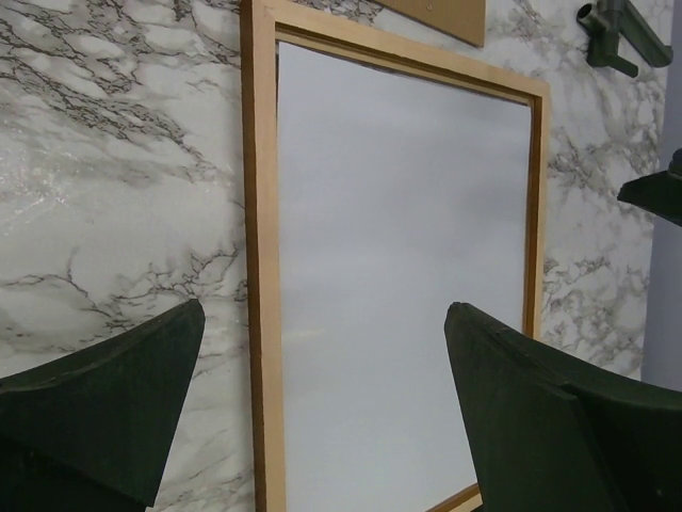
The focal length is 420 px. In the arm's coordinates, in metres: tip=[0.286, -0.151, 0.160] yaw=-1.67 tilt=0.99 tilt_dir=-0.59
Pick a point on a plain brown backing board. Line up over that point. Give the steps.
Plain brown backing board: pixel (460, 18)
Where the gripper would land: (203, 281)
Offset right in the image ≈ 0.230 m
Offset up in the image ≈ 0.228 m
Image right, in the arm's axes = (cos(yaw), sin(yaw)) = (cos(-1.67), sin(-1.67)) = (-0.099, -0.995)
Image up, in the arm's axes = (-sin(yaw), cos(yaw)) = (0.995, -0.099)
Move = offset right × image right + offset up × image up = 0.230 × (-0.099, -0.995) + 0.228 × (0.995, -0.099) = (0.204, -0.251) m
Target = tip + move = (0.286, -0.151) + (0.204, -0.251) = (0.490, -0.402) m
Distance to move = √(0.204² + (-0.251)²) = 0.323 m
Lined up before moving (within 0.02 m)? 0.323 ≥ 0.02, so no
